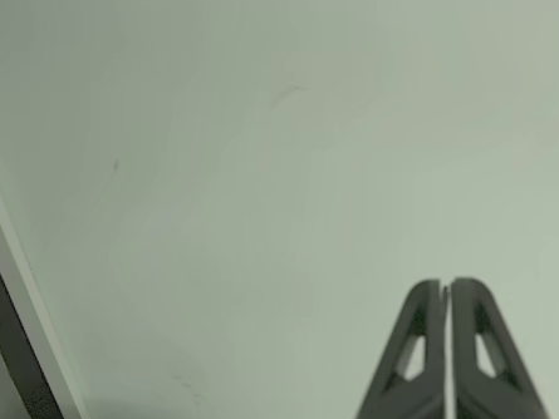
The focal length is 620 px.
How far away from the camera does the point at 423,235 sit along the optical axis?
2.011ft

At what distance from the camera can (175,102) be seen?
606 millimetres

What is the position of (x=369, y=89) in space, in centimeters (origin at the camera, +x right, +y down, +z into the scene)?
(8.2, -10.8, 55.8)

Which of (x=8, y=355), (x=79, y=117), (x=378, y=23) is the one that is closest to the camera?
(x=378, y=23)

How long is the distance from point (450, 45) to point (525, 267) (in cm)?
24.4

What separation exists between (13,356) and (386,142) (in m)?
0.519

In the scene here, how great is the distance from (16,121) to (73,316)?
0.230m

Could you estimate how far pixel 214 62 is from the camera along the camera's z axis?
580mm

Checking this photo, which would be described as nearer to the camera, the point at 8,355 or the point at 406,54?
the point at 406,54

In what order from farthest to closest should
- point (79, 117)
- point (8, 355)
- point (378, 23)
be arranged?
point (8, 355) → point (79, 117) → point (378, 23)

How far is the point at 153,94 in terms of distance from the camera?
0.607 m

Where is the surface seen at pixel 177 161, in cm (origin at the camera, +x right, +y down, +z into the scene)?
(-9.3, -4.5, 63.4)

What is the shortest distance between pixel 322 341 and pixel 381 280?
0.111 m

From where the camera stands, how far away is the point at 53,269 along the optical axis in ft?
2.392

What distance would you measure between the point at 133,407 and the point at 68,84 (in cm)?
40.6

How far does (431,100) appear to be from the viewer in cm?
54.8

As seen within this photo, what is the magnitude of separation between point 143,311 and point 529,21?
0.509m

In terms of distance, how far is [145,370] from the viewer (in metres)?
0.776

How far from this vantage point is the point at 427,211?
60.0 centimetres

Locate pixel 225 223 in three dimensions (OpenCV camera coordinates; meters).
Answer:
(-0.052, 0.016, 0.657)

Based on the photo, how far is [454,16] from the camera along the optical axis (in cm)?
51.2

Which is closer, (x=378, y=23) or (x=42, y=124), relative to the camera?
(x=378, y=23)
